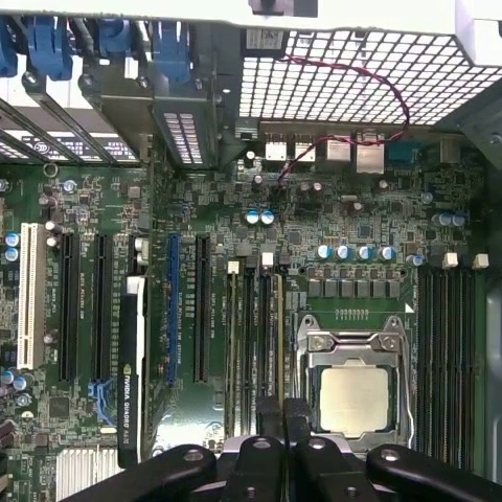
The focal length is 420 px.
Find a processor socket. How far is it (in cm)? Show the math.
Location: (352, 402)
Edge pixels: (300, 385), (409, 380)
Span in the image = √((409 − 300)² + (385 − 380)²) = 109 px
Real span ≈ 7.0 cm
Depth = focal length × real span ÷ span in the image = 420 × 7.0 ÷ 109 = 27.0 cm
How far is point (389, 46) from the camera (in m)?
0.152
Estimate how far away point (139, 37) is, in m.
0.145
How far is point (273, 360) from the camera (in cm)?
26.1
